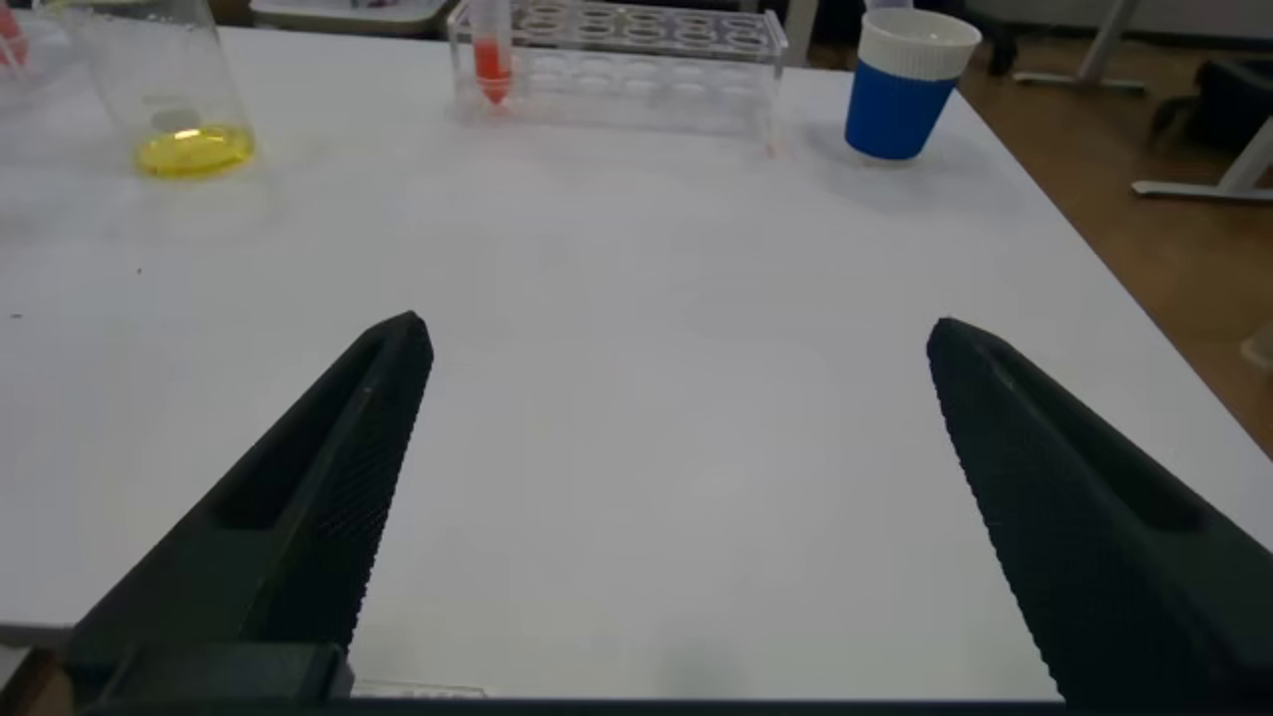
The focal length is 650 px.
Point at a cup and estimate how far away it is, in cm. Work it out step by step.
Location: (917, 46)
Edge pixels: (855, 77), (950, 91)
Size in pixels = √((950 − 855)² + (91 − 77)²) = 96 px
Actual size ≈ 6.4 cm
Depth = focal length × actual size ÷ size in pixels = 650 × 6.4 ÷ 96 = 43.3 cm
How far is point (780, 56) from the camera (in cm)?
47.5
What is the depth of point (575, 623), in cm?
22.7
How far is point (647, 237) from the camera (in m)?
0.40
